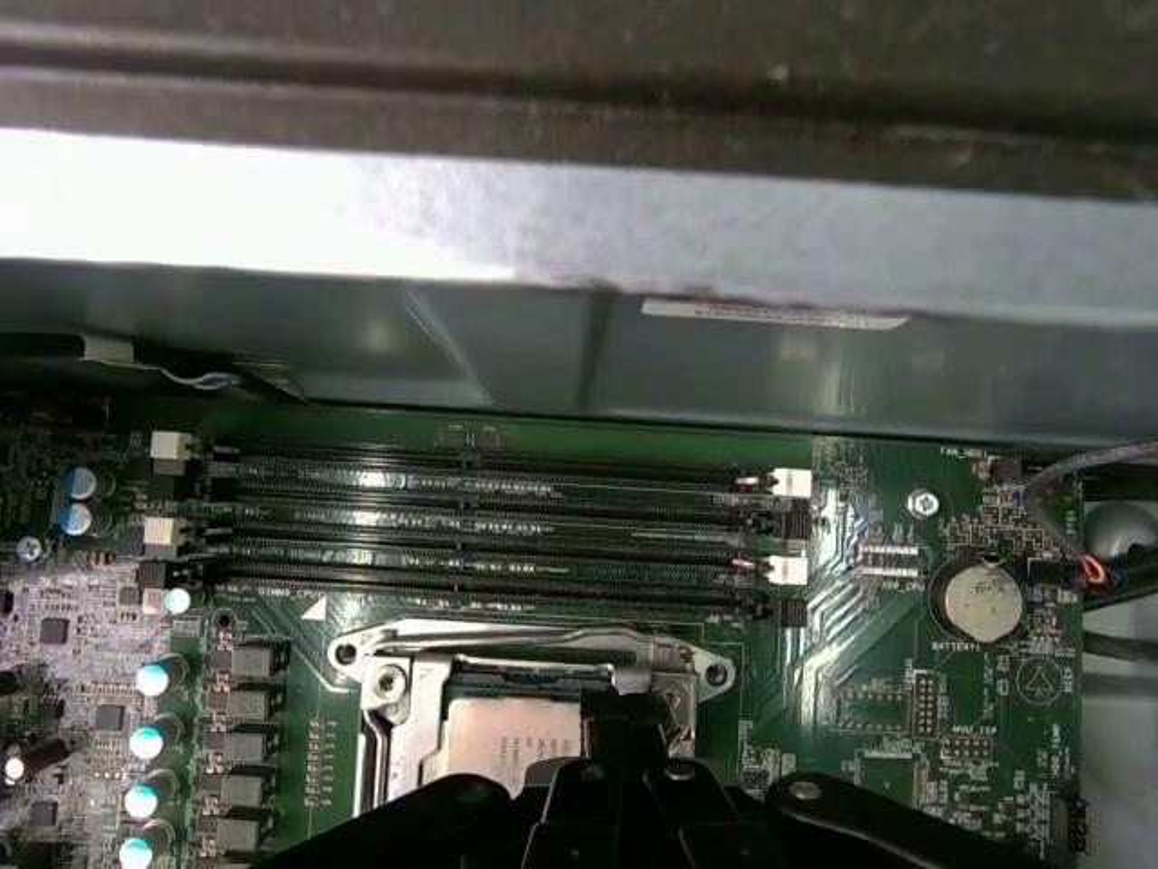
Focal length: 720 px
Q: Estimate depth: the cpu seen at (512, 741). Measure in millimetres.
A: approximately 173 mm
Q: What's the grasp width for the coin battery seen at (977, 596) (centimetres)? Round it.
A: approximately 2 cm
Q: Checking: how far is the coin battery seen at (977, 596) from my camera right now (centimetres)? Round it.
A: approximately 18 cm
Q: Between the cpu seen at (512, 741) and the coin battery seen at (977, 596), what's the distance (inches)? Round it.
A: approximately 5 in
